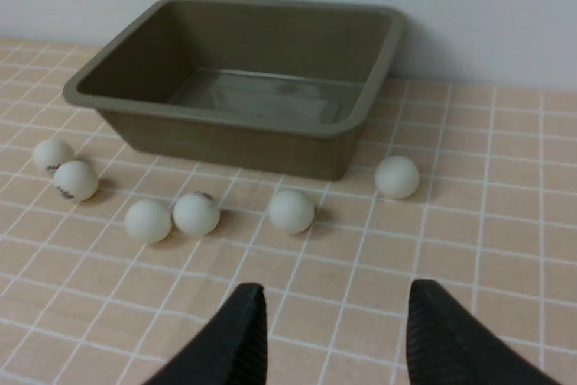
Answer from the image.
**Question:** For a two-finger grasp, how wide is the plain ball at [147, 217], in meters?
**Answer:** About 0.040 m

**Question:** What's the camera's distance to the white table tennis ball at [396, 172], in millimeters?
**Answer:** About 474 mm

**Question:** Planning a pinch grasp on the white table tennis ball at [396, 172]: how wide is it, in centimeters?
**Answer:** About 3.9 cm

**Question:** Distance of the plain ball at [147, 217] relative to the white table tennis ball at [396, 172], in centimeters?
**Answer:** About 22.1 cm

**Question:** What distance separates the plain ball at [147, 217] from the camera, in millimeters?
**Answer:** About 464 mm

